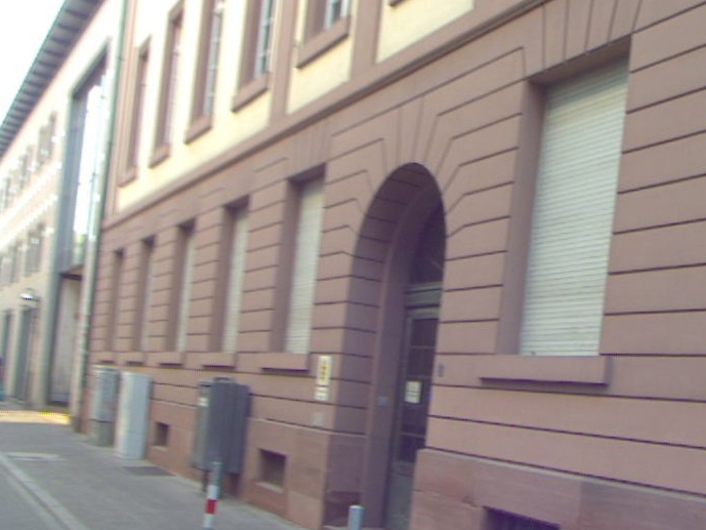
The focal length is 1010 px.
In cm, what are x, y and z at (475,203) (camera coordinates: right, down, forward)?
(106, -49, 878)

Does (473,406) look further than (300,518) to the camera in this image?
No

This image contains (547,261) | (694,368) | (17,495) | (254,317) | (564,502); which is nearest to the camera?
(694,368)

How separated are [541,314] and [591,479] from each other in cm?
165

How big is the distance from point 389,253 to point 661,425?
17.2 feet

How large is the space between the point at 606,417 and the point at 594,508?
0.60 metres

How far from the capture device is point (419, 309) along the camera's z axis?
1084 centimetres

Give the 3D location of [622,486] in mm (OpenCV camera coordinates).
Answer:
(1786, 1395, 6478)

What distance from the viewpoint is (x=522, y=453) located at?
24.7ft

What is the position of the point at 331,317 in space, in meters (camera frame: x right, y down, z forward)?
(-0.23, 0.57, 11.35)

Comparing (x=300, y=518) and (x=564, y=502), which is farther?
(x=300, y=518)

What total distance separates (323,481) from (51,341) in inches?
903

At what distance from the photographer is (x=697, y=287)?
6.15m

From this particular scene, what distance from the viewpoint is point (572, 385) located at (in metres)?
7.09

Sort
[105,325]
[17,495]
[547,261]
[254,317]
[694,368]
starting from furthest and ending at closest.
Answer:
1. [105,325]
2. [254,317]
3. [17,495]
4. [547,261]
5. [694,368]

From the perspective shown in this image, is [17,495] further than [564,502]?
Yes

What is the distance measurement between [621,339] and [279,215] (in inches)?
287

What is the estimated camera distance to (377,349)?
11.1 metres

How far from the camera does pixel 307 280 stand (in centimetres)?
1273

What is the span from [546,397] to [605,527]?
1191 mm

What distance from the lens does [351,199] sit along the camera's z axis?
1129cm

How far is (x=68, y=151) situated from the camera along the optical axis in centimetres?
3258

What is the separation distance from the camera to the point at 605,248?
7454mm
